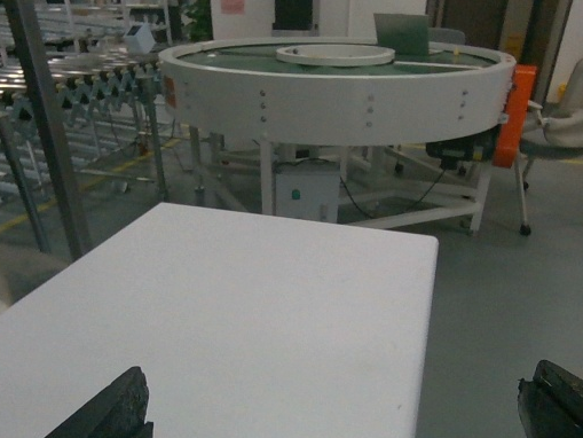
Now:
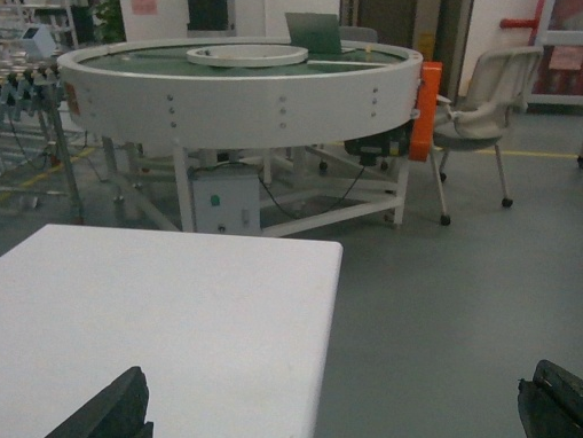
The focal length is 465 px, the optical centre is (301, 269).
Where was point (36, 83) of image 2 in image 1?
[137, 76]
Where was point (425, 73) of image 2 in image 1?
[517, 77]
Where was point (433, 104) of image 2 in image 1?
[523, 110]
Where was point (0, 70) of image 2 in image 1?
[105, 64]
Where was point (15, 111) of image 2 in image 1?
[117, 102]
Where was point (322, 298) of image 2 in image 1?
[421, 286]
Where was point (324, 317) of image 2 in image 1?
[424, 303]
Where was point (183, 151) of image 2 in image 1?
[270, 146]
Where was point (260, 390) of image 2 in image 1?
[367, 362]
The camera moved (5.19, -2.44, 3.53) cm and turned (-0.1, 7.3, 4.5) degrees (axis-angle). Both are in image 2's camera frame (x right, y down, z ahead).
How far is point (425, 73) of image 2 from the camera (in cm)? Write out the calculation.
Same point in image 1: (517, 77)
Lens distortion: small
Corrected for the turn = (517, 77) rotated by (0.1, -7.3, -4.5) degrees = (434, 72)
Shift in x = 434 - 425 = 9 px, too small to triangulate
Estimated depth: about 205.8 cm
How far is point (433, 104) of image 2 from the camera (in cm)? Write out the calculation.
Same point in image 1: (523, 110)
Lens distortion: small
Corrected for the turn = (523, 110) rotated by (0.1, -7.3, -4.5) degrees = (442, 103)
Shift in x = 442 - 433 = 9 px, too small to triangulate
Estimated depth: about 207.2 cm
